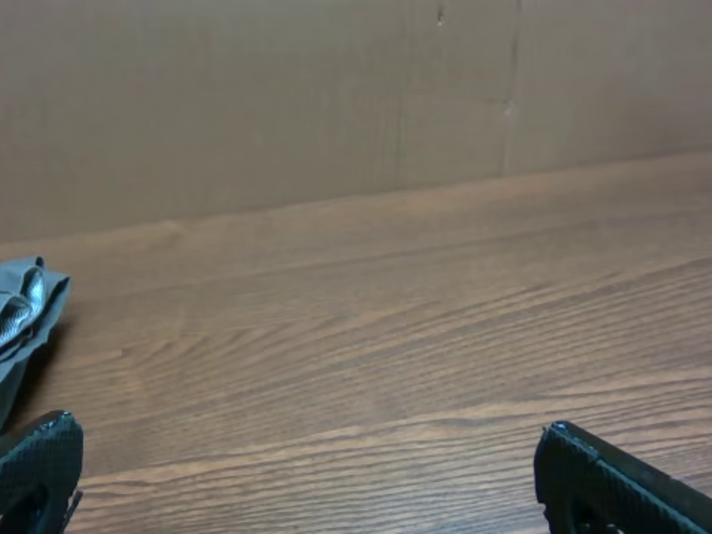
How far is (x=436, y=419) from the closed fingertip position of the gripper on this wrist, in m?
0.237

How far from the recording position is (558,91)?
647 mm

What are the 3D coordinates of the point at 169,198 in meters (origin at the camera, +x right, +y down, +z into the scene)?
(-0.232, -0.086, 0.581)

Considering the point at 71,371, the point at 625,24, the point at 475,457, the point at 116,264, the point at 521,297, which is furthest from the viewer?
the point at 625,24

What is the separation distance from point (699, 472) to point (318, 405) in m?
0.220

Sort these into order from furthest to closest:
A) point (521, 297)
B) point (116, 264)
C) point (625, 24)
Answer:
point (625, 24)
point (116, 264)
point (521, 297)

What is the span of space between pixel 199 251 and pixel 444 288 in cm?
26.4

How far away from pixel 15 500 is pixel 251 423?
0.250m

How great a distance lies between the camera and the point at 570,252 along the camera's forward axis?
19.48 inches

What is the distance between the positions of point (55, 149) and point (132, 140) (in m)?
0.087

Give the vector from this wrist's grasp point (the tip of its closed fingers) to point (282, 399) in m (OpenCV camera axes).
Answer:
(-0.042, 0.058, 0.235)

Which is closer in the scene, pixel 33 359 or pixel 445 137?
pixel 33 359

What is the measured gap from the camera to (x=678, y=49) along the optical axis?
0.664m

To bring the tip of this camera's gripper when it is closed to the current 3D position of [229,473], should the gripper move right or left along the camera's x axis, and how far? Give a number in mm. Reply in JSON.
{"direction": "left", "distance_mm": 66}

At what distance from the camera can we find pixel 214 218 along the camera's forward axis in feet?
1.935

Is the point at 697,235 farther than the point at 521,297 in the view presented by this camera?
Yes

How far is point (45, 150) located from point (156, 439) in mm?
401

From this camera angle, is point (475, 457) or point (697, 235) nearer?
point (475, 457)

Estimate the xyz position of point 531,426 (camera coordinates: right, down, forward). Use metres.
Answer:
(0.108, 0.099, 0.309)

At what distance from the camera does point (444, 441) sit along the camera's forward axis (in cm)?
30.0

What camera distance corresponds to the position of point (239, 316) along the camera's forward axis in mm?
413

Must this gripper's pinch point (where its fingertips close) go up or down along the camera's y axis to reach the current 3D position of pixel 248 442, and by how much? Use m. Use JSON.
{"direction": "down", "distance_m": 0.077}

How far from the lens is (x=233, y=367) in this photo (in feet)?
1.176

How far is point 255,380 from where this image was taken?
0.345m

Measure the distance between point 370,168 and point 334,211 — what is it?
0.079 meters

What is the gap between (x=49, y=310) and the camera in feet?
1.160

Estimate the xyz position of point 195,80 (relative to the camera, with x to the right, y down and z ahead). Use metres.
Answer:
(-0.181, -0.209, 0.527)
